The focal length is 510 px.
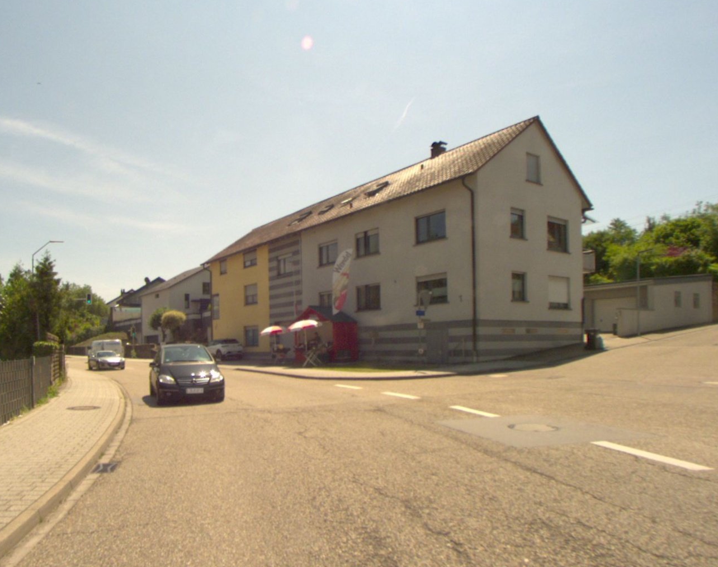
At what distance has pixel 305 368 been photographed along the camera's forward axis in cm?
2432

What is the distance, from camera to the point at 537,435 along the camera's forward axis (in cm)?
862

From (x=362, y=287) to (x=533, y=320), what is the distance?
8030mm

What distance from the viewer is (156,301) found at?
58161mm

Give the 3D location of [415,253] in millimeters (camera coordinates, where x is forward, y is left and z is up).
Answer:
(24891, -2291, 1295)

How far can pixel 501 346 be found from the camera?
23.1 m

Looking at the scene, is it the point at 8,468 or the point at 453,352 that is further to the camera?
the point at 453,352

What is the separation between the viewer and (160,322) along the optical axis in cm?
4717

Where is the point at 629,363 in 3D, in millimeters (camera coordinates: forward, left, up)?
(20726, -9365, -3039)

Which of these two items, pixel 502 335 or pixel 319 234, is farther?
pixel 319 234

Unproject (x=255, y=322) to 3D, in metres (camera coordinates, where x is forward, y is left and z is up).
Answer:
(34.54, 7.32, -2.67)

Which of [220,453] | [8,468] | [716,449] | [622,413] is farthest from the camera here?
[622,413]

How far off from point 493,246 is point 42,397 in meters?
18.2

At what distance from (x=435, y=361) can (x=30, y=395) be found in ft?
56.0

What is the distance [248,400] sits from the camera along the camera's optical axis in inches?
544

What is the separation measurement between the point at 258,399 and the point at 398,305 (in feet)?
41.2

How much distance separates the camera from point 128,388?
710 inches

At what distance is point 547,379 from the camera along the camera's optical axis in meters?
17.3

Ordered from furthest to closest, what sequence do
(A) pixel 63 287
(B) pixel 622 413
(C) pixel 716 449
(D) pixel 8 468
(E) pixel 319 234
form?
(E) pixel 319 234 → (A) pixel 63 287 → (B) pixel 622 413 → (C) pixel 716 449 → (D) pixel 8 468

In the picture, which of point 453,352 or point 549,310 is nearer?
point 453,352

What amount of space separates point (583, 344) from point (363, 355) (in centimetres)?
1048

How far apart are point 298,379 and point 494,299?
896cm

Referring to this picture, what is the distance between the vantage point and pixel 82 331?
67.1 metres
